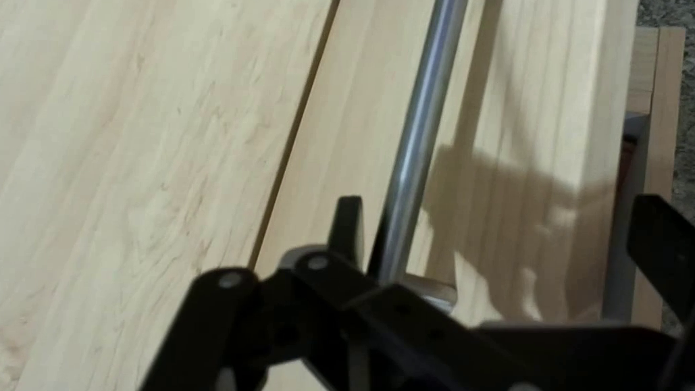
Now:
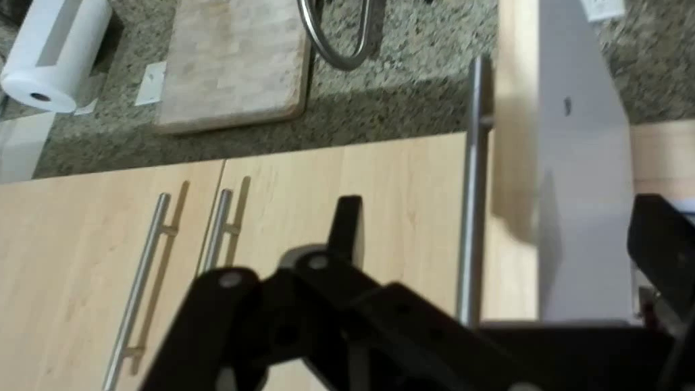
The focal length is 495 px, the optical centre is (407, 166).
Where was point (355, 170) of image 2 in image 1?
[102, 6]
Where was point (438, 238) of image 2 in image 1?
[155, 87]
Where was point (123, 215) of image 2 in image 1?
out of view
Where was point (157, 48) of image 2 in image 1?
out of view
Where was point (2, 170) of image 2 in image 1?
out of view
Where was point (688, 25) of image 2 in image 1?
out of view
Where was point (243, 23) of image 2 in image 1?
out of view
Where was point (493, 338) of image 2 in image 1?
on the gripper
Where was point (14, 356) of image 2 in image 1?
out of view
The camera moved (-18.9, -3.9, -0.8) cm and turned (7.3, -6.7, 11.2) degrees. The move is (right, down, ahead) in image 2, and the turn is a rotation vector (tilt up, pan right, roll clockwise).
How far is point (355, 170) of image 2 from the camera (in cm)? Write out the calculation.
Match in image 1: (102, 6)
Lens distortion: small
Corrected for the turn = (102, 6) rotated by (-7.3, 6.7, -11.2) degrees = (166, 131)
Shift in x = 166 - 355 = -189 px
Pixels from centre = 166 - 407 = -241 px
Depth = (focal length · move right - pixels from centre · move ahead) / shift = (495 · (-18.9) - (-241) · (-0.8)) / (-189) = (-9355.5 - 192.8) / (-189) = -9548.3 / (-189) = 50.5 cm
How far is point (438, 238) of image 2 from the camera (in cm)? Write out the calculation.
Match in image 1: (155, 87)
Lens distortion: small
Corrected for the turn = (155, 87) rotated by (-7.3, 6.7, -11.2) degrees = (221, 195)
Shift in x = 221 - 438 = -217 px
Pixels from centre = 221 - 407 = -186 px
Depth = (focal length · move right - pixels from centre · move ahead) / shift = (495 · (-18.9) - (-186) · (-0.8)) / (-217) = (-9355.5 - 148.8) / (-217) = -9504.3 / (-217) = 43.8 cm
